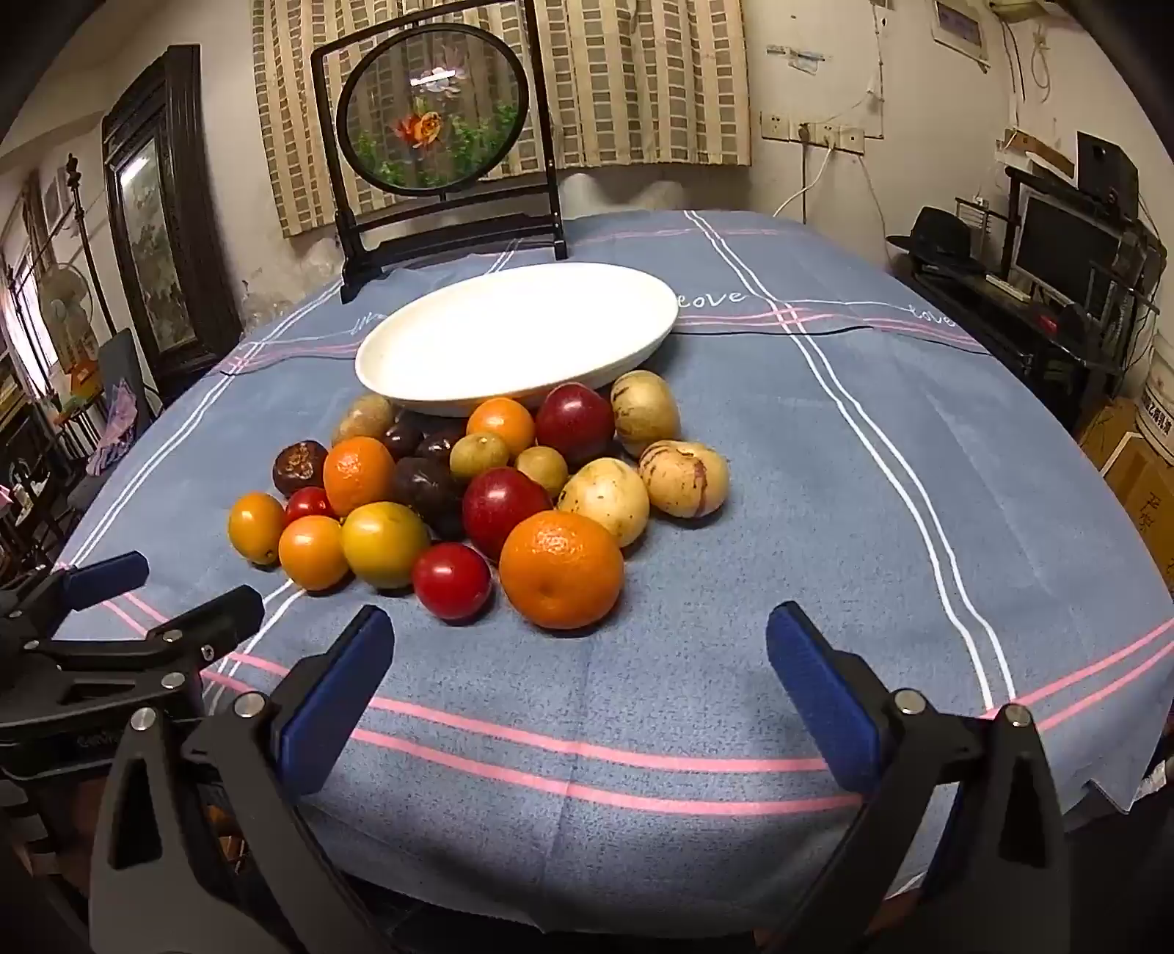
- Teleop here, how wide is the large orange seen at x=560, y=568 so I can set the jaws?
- 4.3 centimetres
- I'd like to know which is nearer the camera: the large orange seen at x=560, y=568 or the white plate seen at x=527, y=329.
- the large orange
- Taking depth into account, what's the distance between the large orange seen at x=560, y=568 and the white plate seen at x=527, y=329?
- 28.0 centimetres
